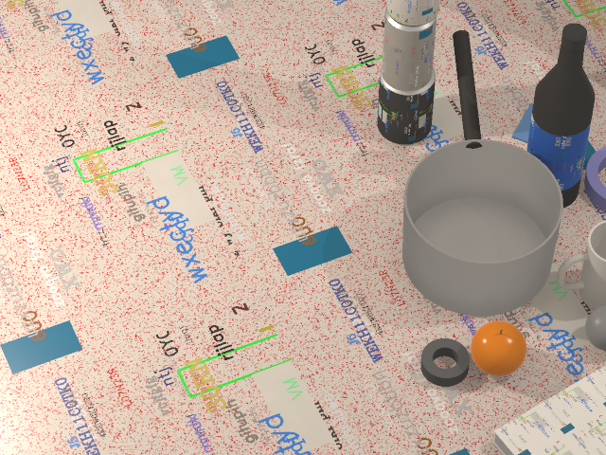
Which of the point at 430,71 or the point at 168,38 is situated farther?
the point at 168,38

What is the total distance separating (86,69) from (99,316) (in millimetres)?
423

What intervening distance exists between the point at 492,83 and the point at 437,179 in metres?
0.242

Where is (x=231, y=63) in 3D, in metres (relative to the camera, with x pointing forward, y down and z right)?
(2.876, -0.230, -0.100)

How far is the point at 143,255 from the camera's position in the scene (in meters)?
2.669

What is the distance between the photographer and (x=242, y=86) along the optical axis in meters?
2.849

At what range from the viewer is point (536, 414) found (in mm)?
2491

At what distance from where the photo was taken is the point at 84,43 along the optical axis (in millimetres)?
2899

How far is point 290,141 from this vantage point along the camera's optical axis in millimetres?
2789

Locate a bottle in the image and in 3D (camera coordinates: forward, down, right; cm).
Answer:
[563, 115], at (257.0, -14.0, 32.6)

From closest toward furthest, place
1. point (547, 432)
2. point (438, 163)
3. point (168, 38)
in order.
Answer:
point (547, 432) < point (438, 163) < point (168, 38)

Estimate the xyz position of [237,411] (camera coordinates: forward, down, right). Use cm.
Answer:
(252.2, 22.6, -8.1)

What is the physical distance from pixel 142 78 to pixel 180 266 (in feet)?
1.093

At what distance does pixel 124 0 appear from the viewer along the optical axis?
295.0 centimetres

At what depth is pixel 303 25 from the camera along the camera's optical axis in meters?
2.922

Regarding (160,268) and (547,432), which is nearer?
(547,432)

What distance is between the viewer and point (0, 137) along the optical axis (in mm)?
2790

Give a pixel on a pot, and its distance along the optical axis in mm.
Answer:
[479, 216], 2706 mm

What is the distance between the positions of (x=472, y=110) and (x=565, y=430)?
44.8 centimetres
